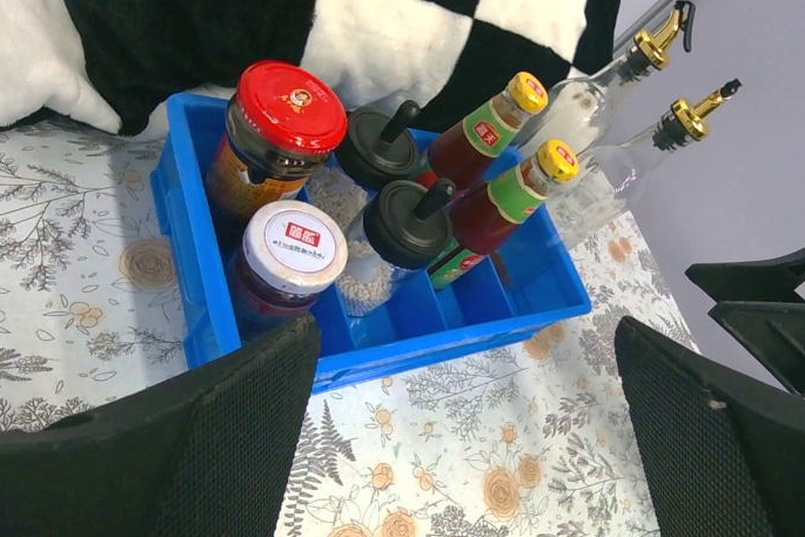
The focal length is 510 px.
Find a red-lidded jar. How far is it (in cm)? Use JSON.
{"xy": [284, 125], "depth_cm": 28.6}
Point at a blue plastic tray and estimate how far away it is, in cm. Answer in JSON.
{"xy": [402, 343], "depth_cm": 33.6}
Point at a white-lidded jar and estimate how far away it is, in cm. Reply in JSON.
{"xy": [288, 261], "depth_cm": 29.3}
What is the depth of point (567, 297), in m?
0.509
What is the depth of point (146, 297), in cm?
33.0
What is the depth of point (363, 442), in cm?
37.8
